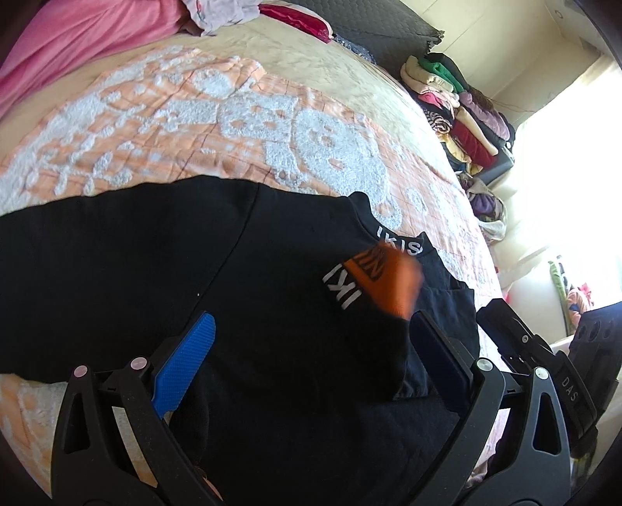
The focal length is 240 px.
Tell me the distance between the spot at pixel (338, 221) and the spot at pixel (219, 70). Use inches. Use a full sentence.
Between the spot at pixel (338, 221) and the spot at pixel (219, 70), the distance is 12.0 inches.
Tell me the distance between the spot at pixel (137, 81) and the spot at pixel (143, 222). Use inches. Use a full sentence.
Between the spot at pixel (137, 81) and the spot at pixel (143, 222), the distance is 9.5 inches.
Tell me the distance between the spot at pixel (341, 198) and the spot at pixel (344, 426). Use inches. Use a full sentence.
Between the spot at pixel (341, 198) and the spot at pixel (344, 426), the distance is 8.6 inches.
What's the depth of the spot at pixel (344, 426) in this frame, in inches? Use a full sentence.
The spot at pixel (344, 426) lies at roughly 5.9 inches from the camera.
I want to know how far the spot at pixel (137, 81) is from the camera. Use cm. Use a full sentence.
In this image, the depth of the spot at pixel (137, 81) is roughly 19.7 centimeters.
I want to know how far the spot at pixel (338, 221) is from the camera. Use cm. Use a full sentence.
The spot at pixel (338, 221) has a depth from the camera of 24.3 centimeters.
